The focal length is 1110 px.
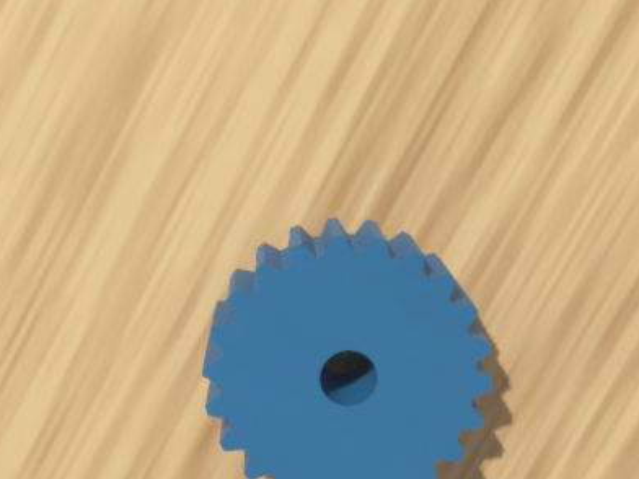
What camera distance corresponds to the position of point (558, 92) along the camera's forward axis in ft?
0.686

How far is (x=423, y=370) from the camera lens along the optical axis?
19.9 cm

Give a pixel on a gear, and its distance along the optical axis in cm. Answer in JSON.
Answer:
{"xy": [362, 406], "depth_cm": 19.9}

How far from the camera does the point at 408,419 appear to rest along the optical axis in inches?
7.88

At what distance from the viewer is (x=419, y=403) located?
0.200m

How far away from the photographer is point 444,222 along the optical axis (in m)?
0.213
